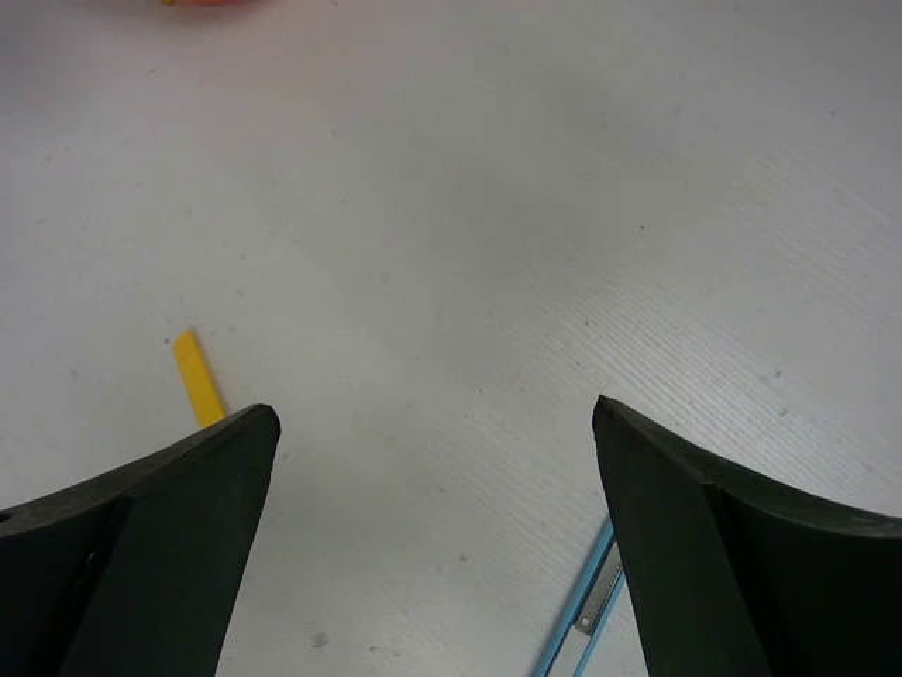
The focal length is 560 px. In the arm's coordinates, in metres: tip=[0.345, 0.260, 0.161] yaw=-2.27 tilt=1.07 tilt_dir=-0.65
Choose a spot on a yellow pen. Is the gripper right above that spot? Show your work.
Yellow pen: at (199, 378)
Going straight down, the gripper lands at: (469, 431)
Offset right in the image ~ -0.144 m
Offset up in the image ~ 0.029 m
Image right, in the arm's axes = (cos(yaw), sin(yaw)) = (cos(-2.27), sin(-2.27)) = (-0.644, -0.765)
Image up, in the arm's axes = (-sin(yaw), cos(yaw)) = (0.765, -0.644)
Move = offset right * image right + offset up * image up = -0.144 * (-0.644, -0.765) + 0.029 * (0.765, -0.644) = (0.115, 0.091) m
New position = tip + move = (0.345, 0.260) + (0.115, 0.091) = (0.460, 0.351) m
Distance to move = sqrt(0.115**2 + 0.091**2) = 0.147 m
Lined up (within 0.02 m)? 0.147 >= 0.02, so no
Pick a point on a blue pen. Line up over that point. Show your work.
Blue pen: at (585, 614)
Going straight down, the gripper lands at: (469, 431)
Offset right in the image ~ 0.054 m
Offset up in the image ~ -0.086 m
Image right, in the arm's axes = (cos(yaw), sin(yaw)) = (cos(-2.27), sin(-2.27)) = (-0.644, -0.765)
Image up, in the arm's axes = (-sin(yaw), cos(yaw)) = (0.765, -0.644)
Move = offset right * image right + offset up * image up = 0.054 * (-0.644, -0.765) + (-0.086) * (0.765, -0.644) = (-0.101, 0.014) m
New position = tip + move = (0.345, 0.260) + (-0.101, 0.014) = (0.244, 0.274) m
Distance to move = sqrt((-0.101)**2 + 0.014**2) = 0.102 m
Lined up before the move (within 0.02 m)? 0.102 >= 0.02, so no
